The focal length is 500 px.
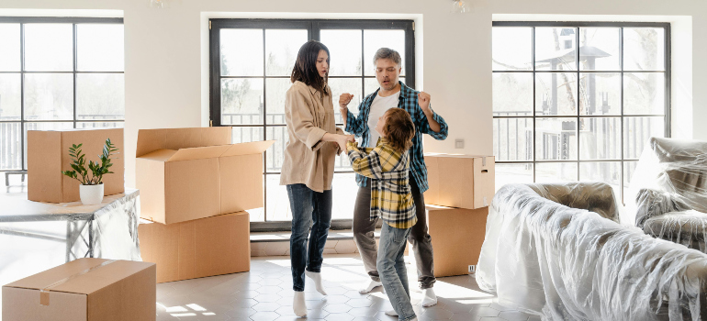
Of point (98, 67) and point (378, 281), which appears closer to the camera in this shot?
point (378, 281)

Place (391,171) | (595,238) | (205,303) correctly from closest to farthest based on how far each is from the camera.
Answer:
(595,238), (391,171), (205,303)

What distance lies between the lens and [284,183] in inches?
90.1

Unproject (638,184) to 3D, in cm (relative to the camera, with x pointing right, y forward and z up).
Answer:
(183, 320, -16)

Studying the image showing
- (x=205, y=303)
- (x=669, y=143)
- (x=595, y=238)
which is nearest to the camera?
(x=595, y=238)

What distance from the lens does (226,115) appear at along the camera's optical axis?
368cm

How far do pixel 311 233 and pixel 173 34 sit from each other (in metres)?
1.86

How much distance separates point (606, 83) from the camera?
3980 millimetres

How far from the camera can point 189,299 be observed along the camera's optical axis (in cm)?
263

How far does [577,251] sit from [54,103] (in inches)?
140

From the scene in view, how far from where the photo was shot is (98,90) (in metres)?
3.61

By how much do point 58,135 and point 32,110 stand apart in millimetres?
1931

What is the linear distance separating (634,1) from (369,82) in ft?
6.83

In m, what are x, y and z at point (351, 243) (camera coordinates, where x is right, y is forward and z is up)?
(-0.02, 3.55, -0.59)

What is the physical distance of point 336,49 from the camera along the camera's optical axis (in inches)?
147

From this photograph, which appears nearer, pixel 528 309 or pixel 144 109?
pixel 528 309

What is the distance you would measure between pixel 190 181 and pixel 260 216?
1.01m

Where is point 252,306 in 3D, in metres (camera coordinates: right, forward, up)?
(-0.51, 2.53, -0.74)

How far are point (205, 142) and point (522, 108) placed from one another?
242 cm

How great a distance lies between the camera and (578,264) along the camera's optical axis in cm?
169

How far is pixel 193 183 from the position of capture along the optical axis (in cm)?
288

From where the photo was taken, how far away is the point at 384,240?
212cm

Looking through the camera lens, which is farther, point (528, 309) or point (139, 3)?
point (139, 3)
